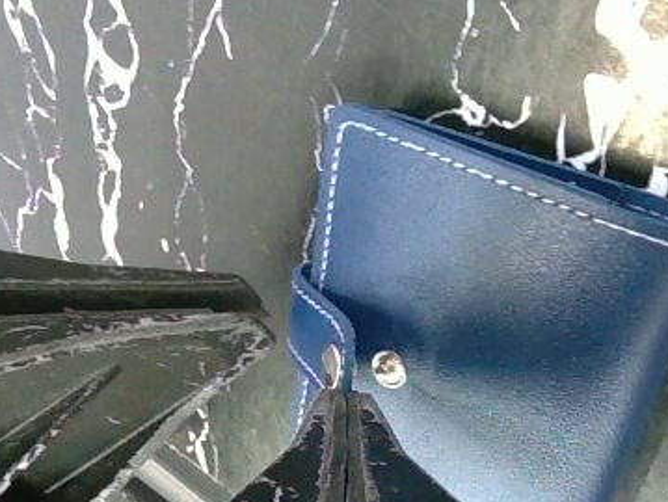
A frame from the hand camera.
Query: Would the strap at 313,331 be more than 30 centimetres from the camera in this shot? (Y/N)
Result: N
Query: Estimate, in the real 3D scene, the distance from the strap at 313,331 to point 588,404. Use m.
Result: Looks like 0.066 metres.
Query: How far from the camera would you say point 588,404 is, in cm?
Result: I'd estimate 12.6 centimetres.
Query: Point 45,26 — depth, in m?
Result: It's 0.246 metres away.
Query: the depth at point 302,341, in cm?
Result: 17.6 centimetres from the camera.
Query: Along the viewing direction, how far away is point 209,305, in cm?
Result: About 17.3 centimetres from the camera.
